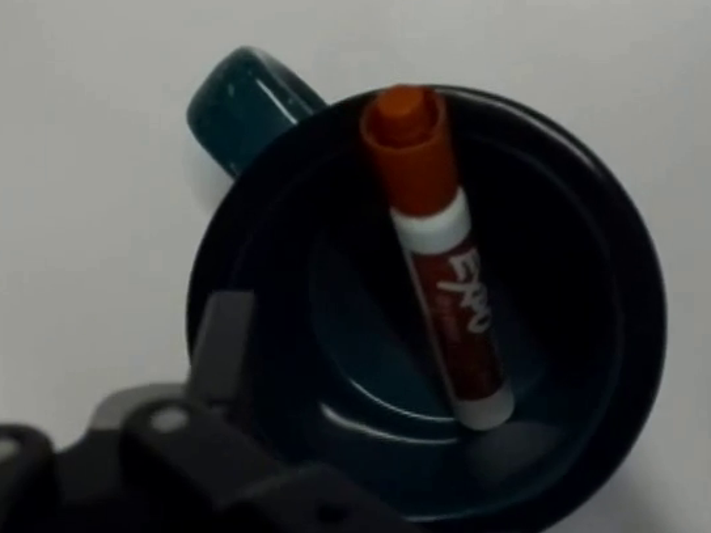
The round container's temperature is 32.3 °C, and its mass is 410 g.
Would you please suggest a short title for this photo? Expo Marker in a Mug
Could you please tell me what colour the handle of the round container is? Dark teal
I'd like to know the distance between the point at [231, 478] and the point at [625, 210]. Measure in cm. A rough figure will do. Around 13 cm.
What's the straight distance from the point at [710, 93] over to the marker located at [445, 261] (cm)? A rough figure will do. Around 12 cm.
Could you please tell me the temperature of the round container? The round container's temperature is 32.3 °C.
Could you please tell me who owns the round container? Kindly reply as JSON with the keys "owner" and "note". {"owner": null, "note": "The photo does not show who owns the container."}
